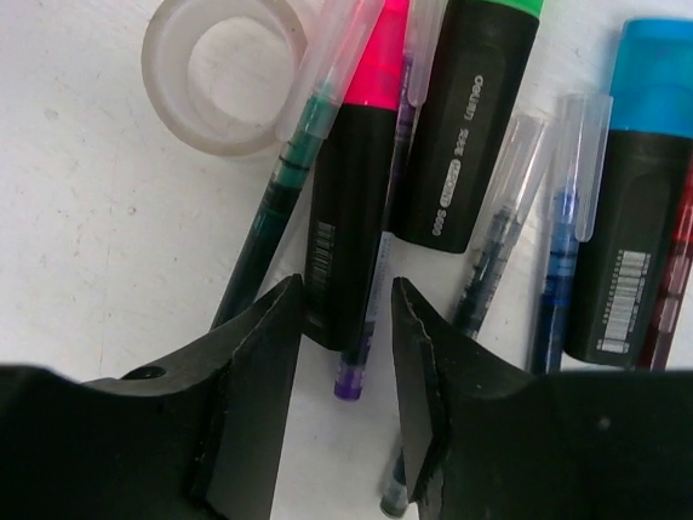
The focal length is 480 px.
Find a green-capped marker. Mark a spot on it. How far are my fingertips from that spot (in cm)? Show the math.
Where the fingertips would meet: pixel (346, 289), depth ≈ 14.9 cm
Green-capped marker: pixel (493, 7), depth ≈ 13.2 cm
Forward = object depth - fingertip depth = 13.2 - 14.9 = -1.7 cm
Right of the fingertips ≈ 4.2 cm
Down from the fingertips ≈ -8.0 cm
Distance = sqrt(forward^2 + right^2 + down^2) = sqrt((-1.7)^2 + 4.2^2 + (-8.0)^2) = 9.2 cm
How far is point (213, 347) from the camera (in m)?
0.09
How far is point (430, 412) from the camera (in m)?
0.07
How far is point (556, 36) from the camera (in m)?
0.15
